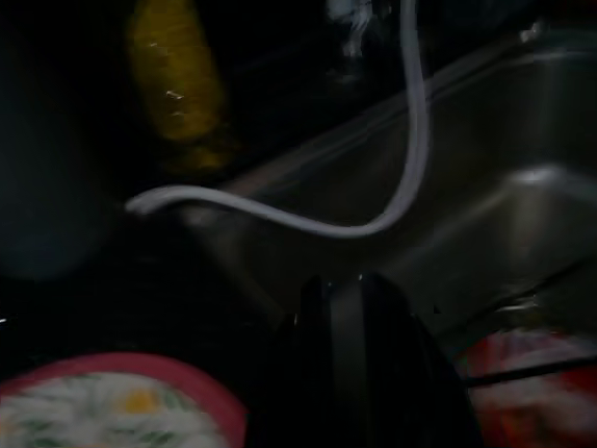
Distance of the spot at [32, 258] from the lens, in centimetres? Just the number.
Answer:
29.4
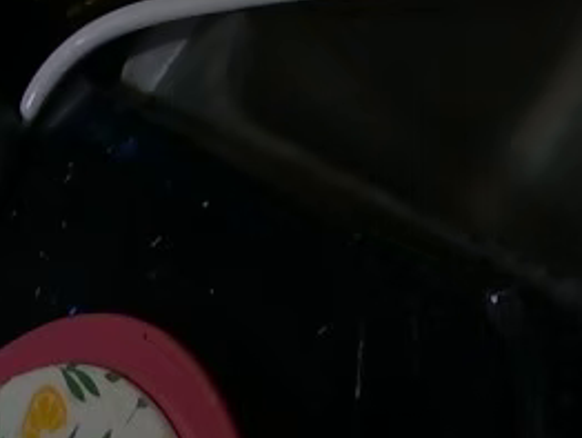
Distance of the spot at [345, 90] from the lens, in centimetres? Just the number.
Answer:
37.7
